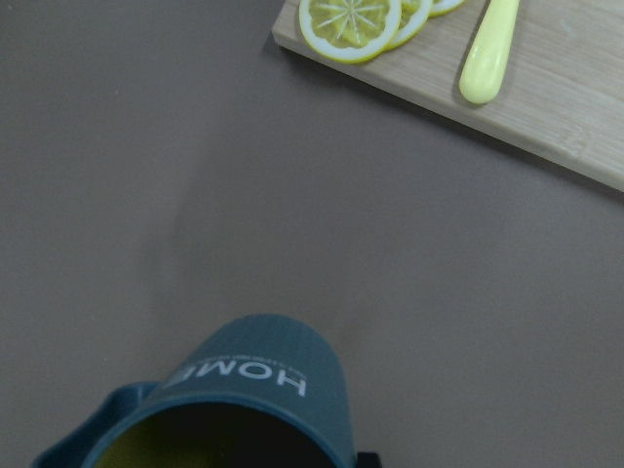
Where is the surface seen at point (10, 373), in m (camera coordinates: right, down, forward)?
(-0.192, 0.090, 0.285)

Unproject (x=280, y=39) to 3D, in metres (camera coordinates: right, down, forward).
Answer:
(-0.020, -0.118, 0.276)

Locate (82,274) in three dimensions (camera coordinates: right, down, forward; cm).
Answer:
(-14.6, 2.7, 28.6)

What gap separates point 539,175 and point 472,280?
0.073 metres

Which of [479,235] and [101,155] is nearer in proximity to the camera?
[479,235]

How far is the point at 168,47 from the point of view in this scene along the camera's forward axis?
0.294 m

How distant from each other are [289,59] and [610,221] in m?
0.216

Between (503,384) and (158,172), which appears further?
(158,172)

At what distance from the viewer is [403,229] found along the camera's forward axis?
271 millimetres

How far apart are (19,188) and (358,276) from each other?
0.745 ft

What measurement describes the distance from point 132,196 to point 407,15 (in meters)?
0.199

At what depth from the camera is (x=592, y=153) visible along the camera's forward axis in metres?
0.249

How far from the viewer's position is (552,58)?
254mm

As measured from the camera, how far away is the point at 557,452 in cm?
25.3

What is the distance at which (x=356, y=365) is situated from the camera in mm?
266

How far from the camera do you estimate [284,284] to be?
0.274 metres

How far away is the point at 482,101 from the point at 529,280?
0.348 feet

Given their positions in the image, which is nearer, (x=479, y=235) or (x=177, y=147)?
(x=479, y=235)

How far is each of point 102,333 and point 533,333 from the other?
25.9 cm

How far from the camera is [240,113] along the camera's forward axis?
0.937ft

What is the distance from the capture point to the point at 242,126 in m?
0.285
